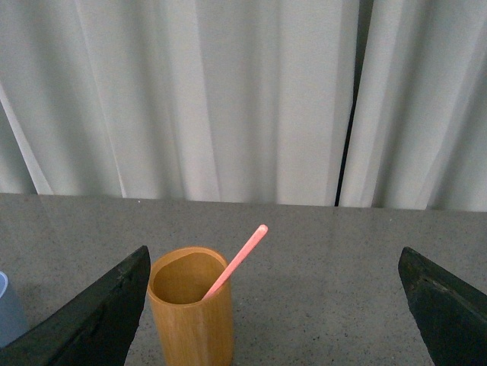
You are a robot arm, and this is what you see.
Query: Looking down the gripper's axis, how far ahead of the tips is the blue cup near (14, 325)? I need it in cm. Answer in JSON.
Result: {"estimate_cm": 13.6}
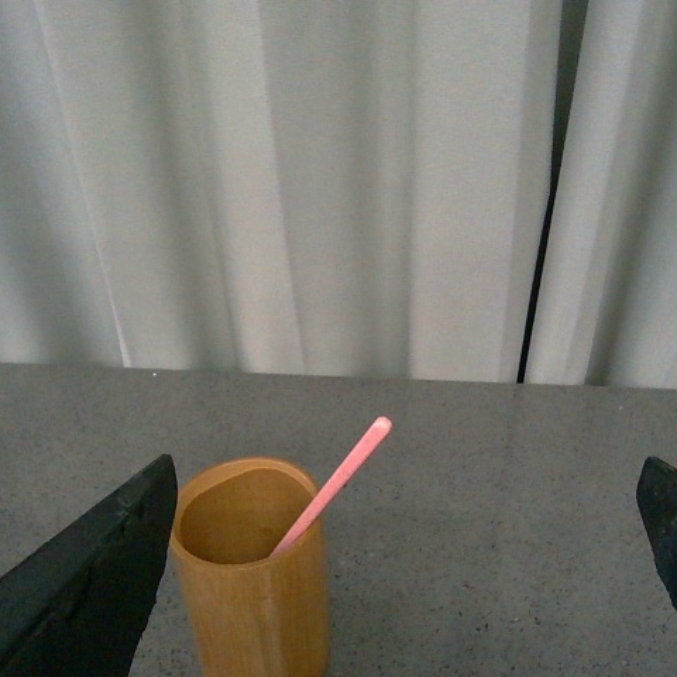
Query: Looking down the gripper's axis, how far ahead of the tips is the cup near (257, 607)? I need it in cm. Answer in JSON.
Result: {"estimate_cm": 9.7}
